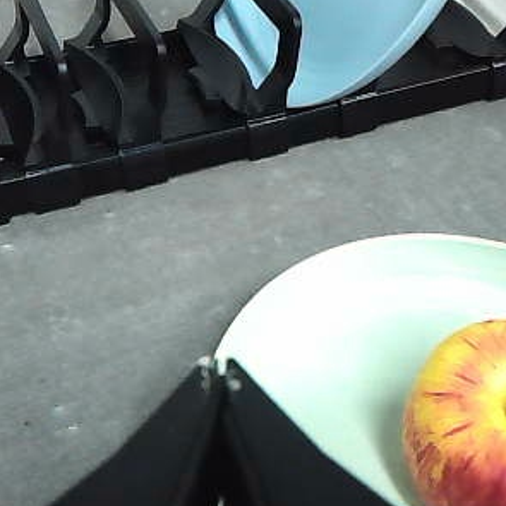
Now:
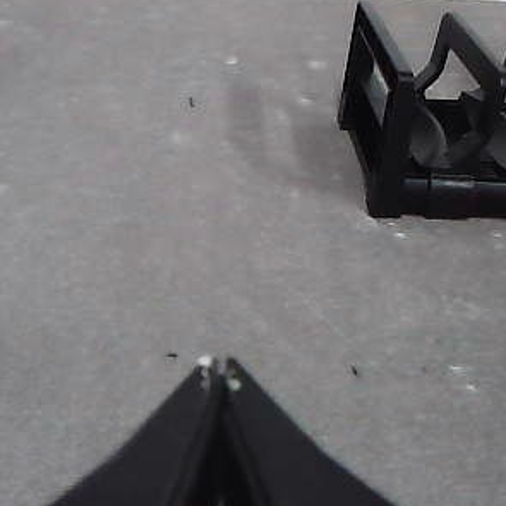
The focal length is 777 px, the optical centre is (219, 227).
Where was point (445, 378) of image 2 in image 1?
[47, 426]
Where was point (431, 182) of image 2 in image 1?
[27, 180]
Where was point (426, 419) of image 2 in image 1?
[26, 488]
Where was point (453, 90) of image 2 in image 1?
[71, 22]
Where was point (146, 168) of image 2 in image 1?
out of view
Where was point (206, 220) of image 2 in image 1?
out of view
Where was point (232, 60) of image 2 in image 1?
out of view
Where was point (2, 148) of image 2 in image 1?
out of view
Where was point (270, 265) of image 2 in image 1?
out of view
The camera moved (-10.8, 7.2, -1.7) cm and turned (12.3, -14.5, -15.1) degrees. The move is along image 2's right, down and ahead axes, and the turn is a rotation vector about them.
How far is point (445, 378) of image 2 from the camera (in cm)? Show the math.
Same point in image 1: (47, 426)
Lens distortion: small
Without the rotation = (47, 426) rotated by (-12.3, 14.5, 15.1) degrees = (169, 576)
Disparity in x = 169 − 445 = -276 px
Pixels from centre = 169 − 219 = -50 px
Depth = (focal length × move right − pixels from centre × move ahead) ÷ disparity = (777 × (-10.8) − (-50) × (-1.7)) ÷ (-276) = (-8391.6 − 85) ÷ (-276) = -8476.6 ÷ (-276) = 30.7 cm
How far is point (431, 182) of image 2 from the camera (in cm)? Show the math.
Same point in image 1: (27, 180)
Lens distortion: small
Without the rotation = (27, 180) rotated by (-12.3, 14.5, 15.1) degrees = (222, 324)
Disparity in x = 222 − 431 = -209 px
Pixels from centre = 222 − 219 = 3 px
Depth = (focal length × move right − pixels from centre × move ahead) ÷ disparity = (777 × (-10.8) − 3 × (-1.7)) ÷ (-209) = (-8391.6 − (-5.1)) ÷ (-209) = -8386.5 ÷ (-209) = 40.1 cm
